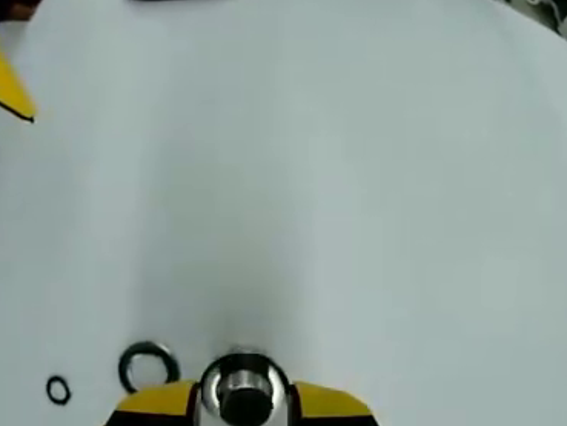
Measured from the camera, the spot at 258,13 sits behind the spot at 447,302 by 0.057 m.
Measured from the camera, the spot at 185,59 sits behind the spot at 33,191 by 0.042 m.
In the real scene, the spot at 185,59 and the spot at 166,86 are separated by 0.029 m, point to point.
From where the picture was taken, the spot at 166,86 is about 0.204 m away.
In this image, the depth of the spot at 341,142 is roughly 0.203 m.
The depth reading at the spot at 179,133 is 0.193 m.
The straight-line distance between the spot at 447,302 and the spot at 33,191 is 0.278 m.
